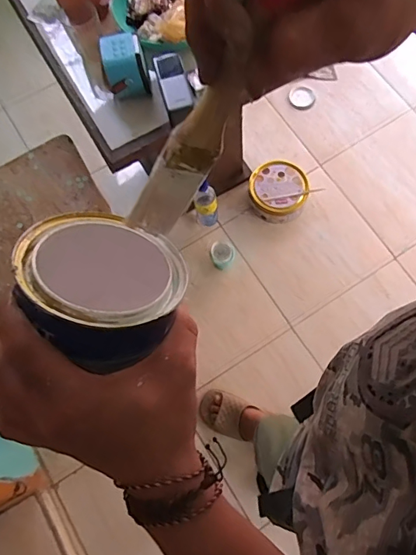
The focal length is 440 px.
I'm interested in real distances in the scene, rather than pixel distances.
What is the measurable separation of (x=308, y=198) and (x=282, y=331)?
0.427 metres

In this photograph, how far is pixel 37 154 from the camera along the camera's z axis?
1158mm

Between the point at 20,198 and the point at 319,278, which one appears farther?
the point at 319,278

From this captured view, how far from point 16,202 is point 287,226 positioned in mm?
756

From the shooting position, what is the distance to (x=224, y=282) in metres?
1.385

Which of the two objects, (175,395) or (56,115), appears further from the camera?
(56,115)

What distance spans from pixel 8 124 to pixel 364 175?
49.90 inches

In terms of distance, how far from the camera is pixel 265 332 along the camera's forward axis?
133.2cm

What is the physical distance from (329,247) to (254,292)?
27.8 cm

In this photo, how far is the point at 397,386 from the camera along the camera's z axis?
0.914 feet

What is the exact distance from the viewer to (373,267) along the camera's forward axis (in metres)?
1.365

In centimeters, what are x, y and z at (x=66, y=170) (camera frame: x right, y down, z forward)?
(-35.3, -27.1, 116.0)

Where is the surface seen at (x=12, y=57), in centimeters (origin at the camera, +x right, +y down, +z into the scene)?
(-75.0, -85.2, 180.1)

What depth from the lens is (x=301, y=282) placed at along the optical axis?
1.375 meters

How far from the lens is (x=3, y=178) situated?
113.7 centimetres

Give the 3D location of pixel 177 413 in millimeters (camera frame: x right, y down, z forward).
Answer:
(-17, 81, 264)

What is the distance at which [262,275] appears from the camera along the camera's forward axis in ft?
4.522

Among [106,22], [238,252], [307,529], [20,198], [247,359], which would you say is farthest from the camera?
[238,252]

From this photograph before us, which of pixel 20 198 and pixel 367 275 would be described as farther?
pixel 367 275

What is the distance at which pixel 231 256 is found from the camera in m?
1.314

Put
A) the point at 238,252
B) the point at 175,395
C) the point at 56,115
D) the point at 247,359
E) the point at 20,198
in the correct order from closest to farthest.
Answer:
the point at 175,395 < the point at 20,198 < the point at 247,359 < the point at 238,252 < the point at 56,115

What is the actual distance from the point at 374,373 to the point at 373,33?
0.717ft

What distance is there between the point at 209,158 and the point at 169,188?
0.099 feet
